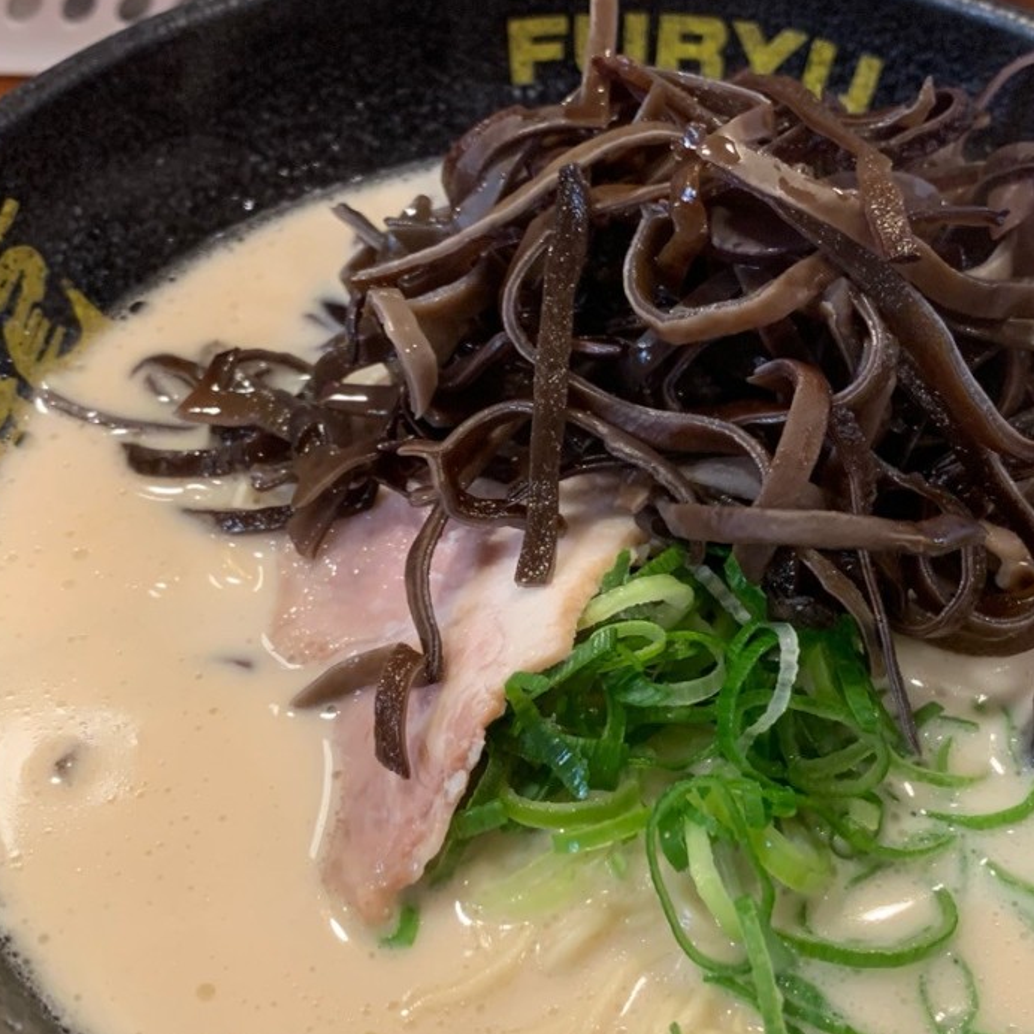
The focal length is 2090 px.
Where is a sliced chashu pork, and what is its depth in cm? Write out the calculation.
Pixel: (472, 667)
Edge pixels: (324, 877), (576, 480)
Size in pixels = √((576 - 324)² + (877 - 480)²) = 470 px
True size ≈ 5.8 cm
Depth = focal length × true size / size in pixels = 2090 × 5.8 / 470 = 25.8 cm
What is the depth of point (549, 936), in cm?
24.8
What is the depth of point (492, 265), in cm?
27.3
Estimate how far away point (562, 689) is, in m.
0.253
